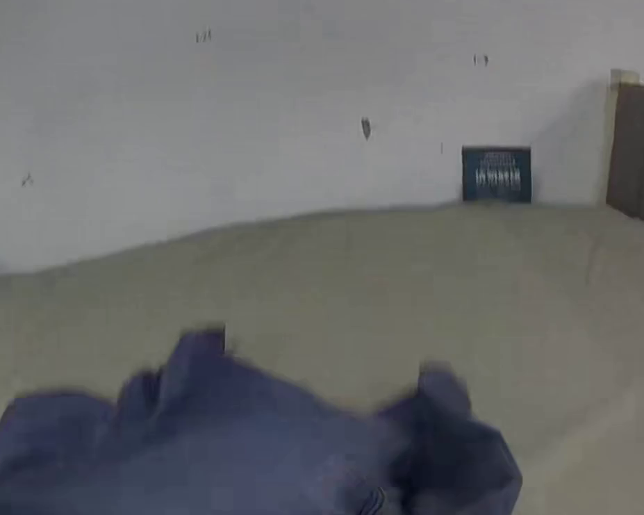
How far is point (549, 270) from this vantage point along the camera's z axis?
0.508m

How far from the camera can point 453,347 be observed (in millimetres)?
390

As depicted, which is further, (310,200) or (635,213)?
(310,200)

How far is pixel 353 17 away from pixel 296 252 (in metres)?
0.545

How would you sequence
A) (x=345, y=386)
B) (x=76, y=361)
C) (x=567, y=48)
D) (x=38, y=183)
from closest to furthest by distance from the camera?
1. (x=345, y=386)
2. (x=76, y=361)
3. (x=567, y=48)
4. (x=38, y=183)

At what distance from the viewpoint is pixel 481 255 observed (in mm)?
587

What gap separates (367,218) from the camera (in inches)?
33.01

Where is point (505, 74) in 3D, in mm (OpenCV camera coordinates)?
(398, -446, 803)

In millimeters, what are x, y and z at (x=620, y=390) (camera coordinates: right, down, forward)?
(276, 109, 279)

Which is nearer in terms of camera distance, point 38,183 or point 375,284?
point 375,284

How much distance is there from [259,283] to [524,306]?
384 mm

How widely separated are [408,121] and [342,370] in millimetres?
676

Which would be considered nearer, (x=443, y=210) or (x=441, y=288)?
(x=441, y=288)

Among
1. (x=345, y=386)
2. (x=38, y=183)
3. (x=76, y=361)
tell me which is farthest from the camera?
(x=38, y=183)

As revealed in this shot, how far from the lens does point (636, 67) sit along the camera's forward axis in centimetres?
72.3

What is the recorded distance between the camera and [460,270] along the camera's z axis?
55.0 centimetres

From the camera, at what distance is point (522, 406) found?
296mm

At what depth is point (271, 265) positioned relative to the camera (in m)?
0.668

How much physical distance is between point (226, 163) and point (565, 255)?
760 millimetres

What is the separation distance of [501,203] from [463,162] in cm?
13.7

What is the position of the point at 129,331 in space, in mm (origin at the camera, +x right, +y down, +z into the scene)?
(-289, 97, 543)

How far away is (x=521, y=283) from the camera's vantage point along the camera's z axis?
19.25 inches

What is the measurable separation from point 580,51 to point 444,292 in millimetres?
753
